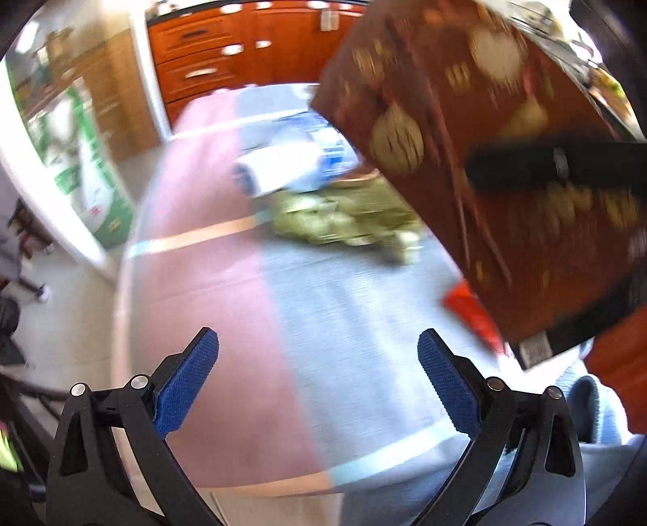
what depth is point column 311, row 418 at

Roughly 13.3 cm from the viewpoint.

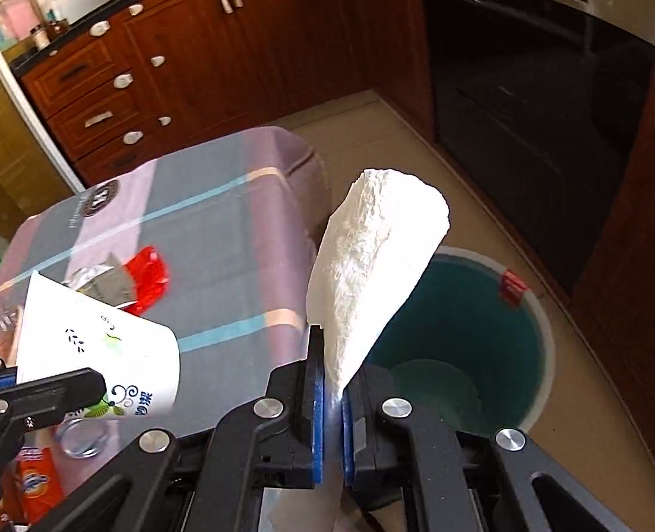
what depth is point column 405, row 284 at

Roughly 10.9 cm from the viewpoint.

